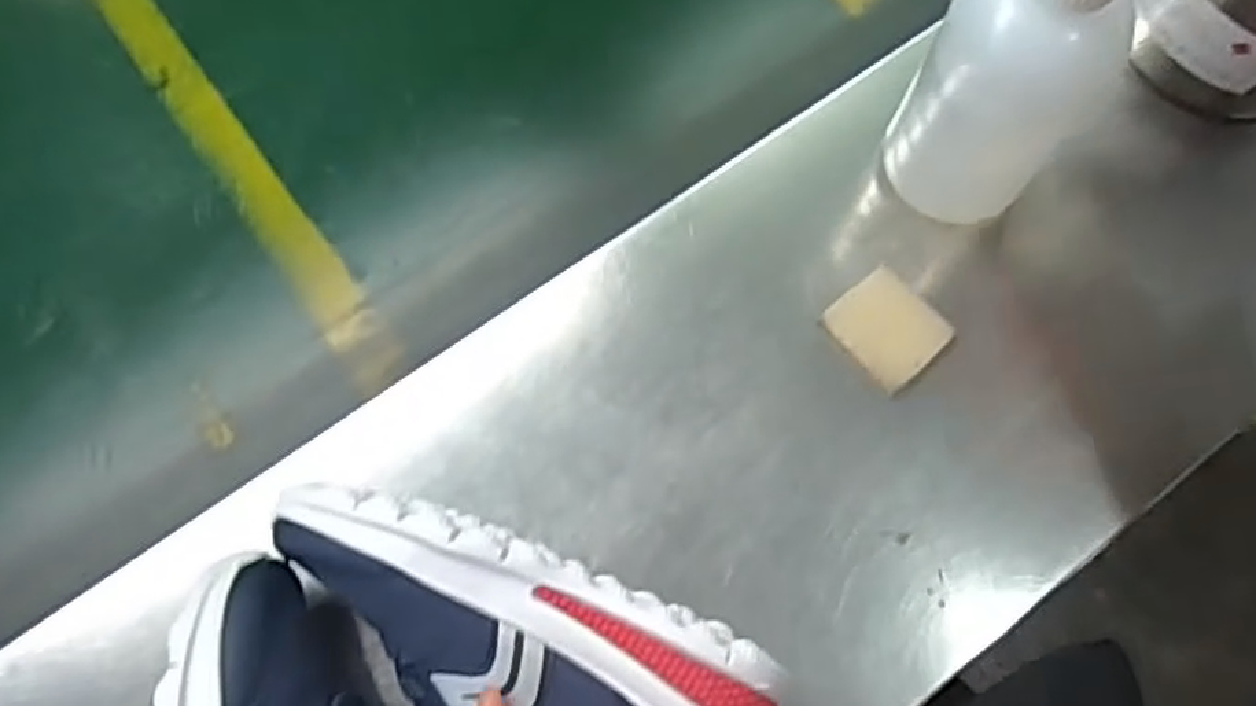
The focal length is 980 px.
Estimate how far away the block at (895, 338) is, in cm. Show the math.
Opposite edges: (847, 289), (927, 369)
Physical span ≈ 5.6 cm
Apparent span = sqrt((927 - 847)^2 + (369 - 289)^2) = 113 px
Distance = focal length * physical span / apparent span = 980 * 5.6 / 113 = 48.6 cm
